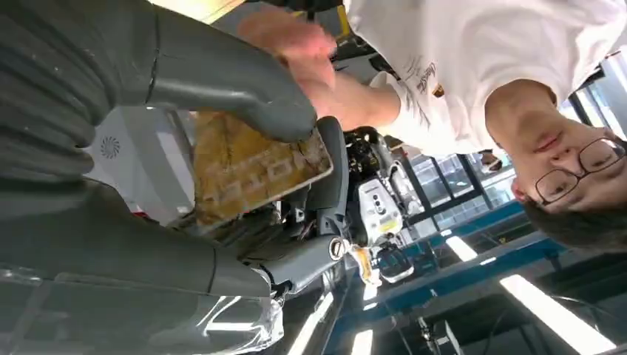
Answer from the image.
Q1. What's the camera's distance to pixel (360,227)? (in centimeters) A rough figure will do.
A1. 198 cm.

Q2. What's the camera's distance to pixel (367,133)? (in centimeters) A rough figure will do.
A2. 216 cm.

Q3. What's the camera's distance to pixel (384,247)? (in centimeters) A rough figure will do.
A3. 207 cm.

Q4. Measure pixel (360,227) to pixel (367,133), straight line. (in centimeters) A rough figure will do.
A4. Best guess: 64 cm.

